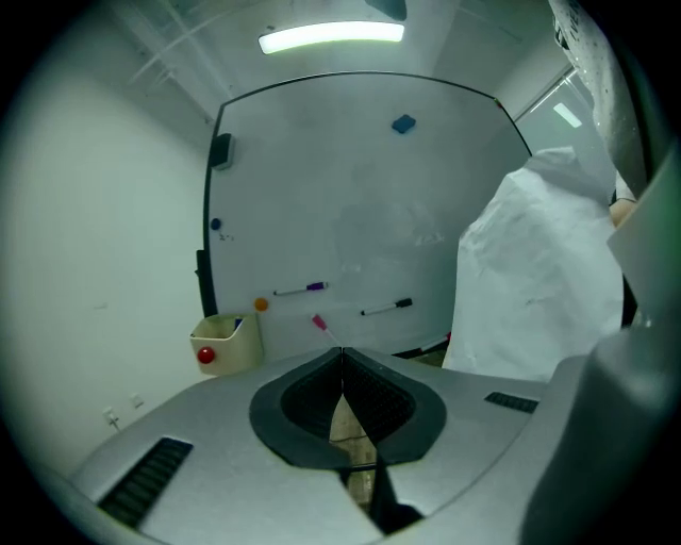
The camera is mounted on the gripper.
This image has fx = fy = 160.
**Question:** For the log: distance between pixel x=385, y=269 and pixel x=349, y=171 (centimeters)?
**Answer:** 23.7cm

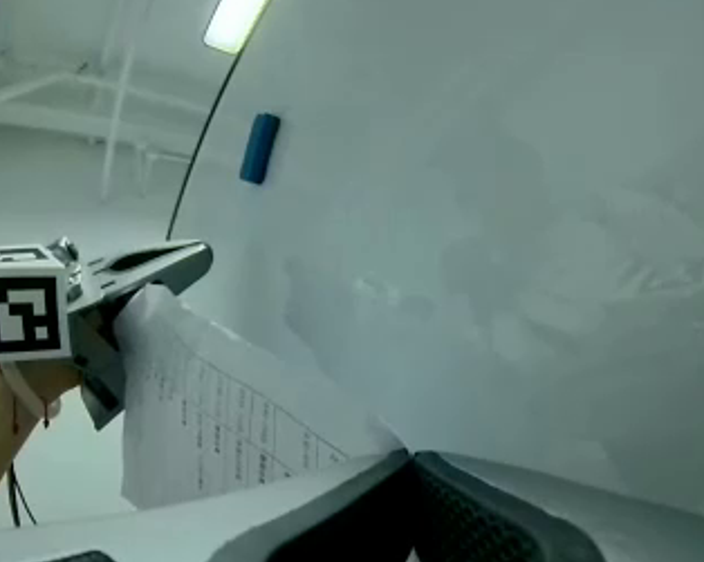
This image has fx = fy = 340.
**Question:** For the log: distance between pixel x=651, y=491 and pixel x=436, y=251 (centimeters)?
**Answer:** 12.8cm

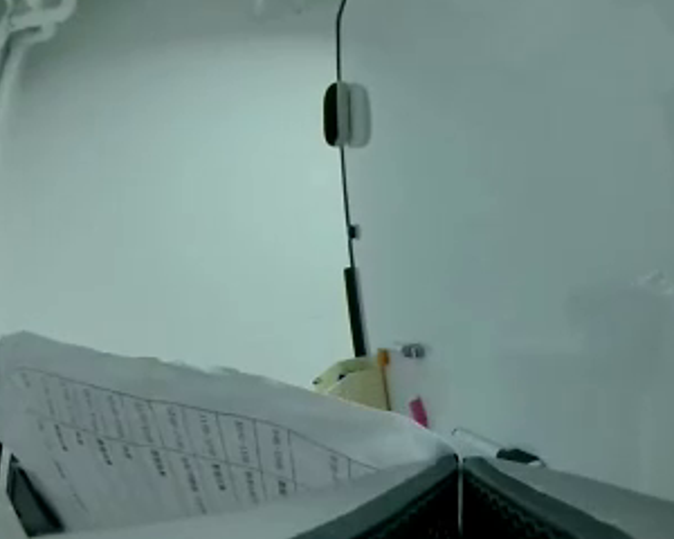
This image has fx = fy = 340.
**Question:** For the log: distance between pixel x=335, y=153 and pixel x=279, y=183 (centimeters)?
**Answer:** 38.3cm

